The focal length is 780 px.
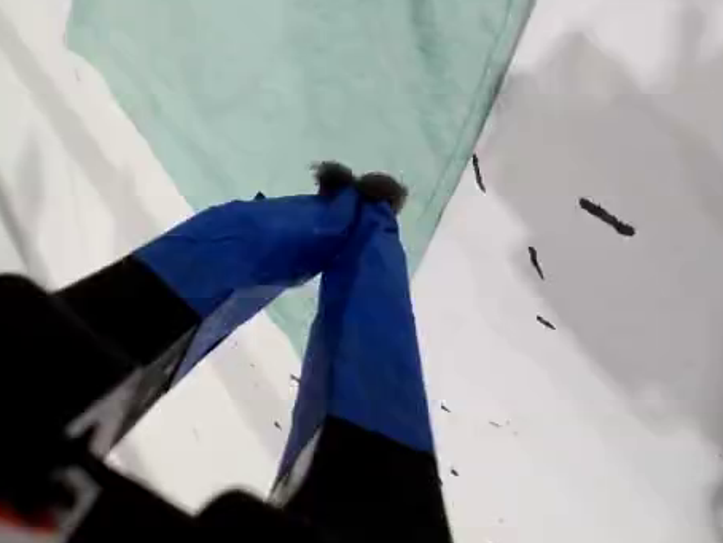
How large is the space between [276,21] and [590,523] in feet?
0.62

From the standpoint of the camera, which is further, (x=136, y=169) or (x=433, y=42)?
(x=136, y=169)

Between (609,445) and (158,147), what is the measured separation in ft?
0.78

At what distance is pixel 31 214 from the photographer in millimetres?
495

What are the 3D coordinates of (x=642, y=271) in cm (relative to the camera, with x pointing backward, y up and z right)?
(-18.8, 0.0, 6.6)

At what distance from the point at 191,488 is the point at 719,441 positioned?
287 mm

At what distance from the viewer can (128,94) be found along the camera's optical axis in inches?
14.38

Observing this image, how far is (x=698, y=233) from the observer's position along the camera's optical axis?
0.578 ft

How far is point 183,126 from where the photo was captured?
333 millimetres

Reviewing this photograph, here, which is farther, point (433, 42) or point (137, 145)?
point (137, 145)

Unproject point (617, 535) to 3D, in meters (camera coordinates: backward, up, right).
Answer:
(-0.213, -0.070, 0.067)

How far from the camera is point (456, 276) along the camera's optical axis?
0.767 ft

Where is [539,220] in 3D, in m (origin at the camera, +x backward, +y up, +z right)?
(-0.207, 0.013, 0.047)

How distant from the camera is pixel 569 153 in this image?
19.5 cm

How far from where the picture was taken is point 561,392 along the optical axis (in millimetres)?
215

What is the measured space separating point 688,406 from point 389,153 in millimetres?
111

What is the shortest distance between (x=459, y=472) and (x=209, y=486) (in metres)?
0.18

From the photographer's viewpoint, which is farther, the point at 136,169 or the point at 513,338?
the point at 136,169

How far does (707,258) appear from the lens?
0.18m

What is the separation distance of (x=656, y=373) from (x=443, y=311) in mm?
68

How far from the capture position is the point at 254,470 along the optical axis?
1.159 ft
